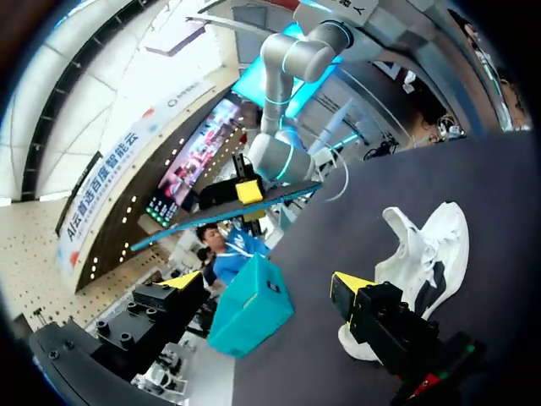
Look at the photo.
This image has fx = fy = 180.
(1) Give me the depth of the surface at (415, 158). A rough figure will do.
Solution: 39 cm.
(2) Let me know the depth of the surface at (392, 163). A rough figure will do.
Solution: 50 cm.
(3) depth of the surface at (278, 316)
A rough figure will do.
Solution: 47 cm.
(4) What's the camera's distance to the surface at (155, 289)? A rough figure will do.
Solution: 7 cm.
